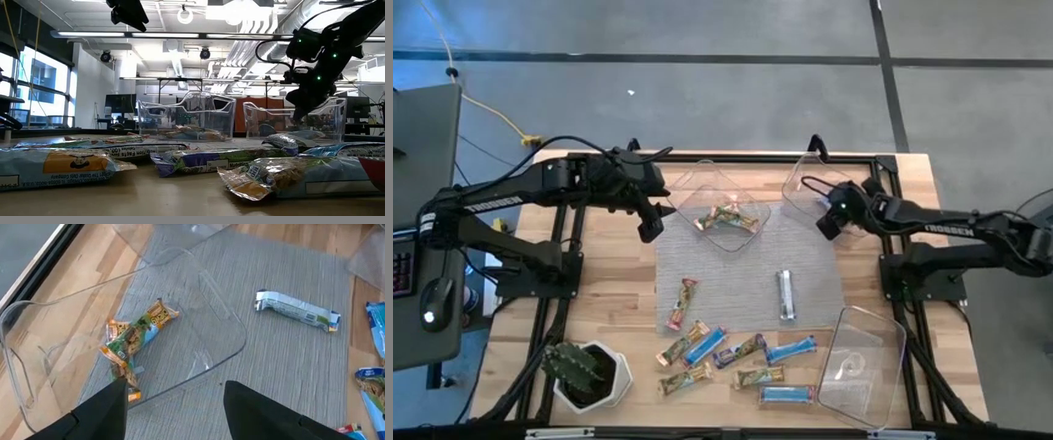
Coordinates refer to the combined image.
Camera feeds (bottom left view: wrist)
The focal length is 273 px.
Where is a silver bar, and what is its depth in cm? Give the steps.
Position in the image: (298, 310)
Edges: (255, 298), (339, 323)
Span in pixels = sqrt((339 - 255)^2 + (323 - 298)^2) = 88 px
Actual span ≈ 13.8 cm
Depth = focal length * actual span / span in pixels = 273 * 13.8 / 88 = 42.8 cm
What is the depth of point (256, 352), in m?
0.43
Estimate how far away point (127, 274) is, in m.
0.48
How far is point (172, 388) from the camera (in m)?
0.41
